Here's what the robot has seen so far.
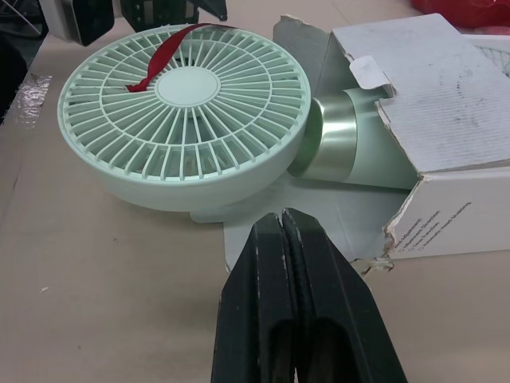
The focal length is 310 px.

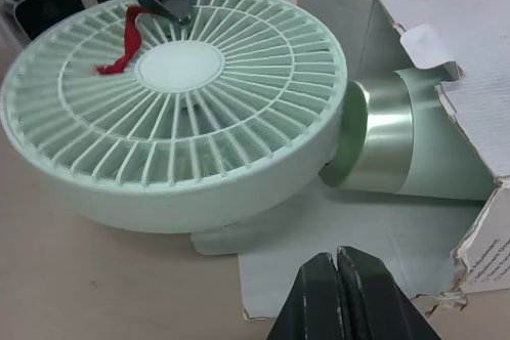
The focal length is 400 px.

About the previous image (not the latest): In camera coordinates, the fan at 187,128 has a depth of 163 millimetres.
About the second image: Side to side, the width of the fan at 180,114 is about 125 millimetres.
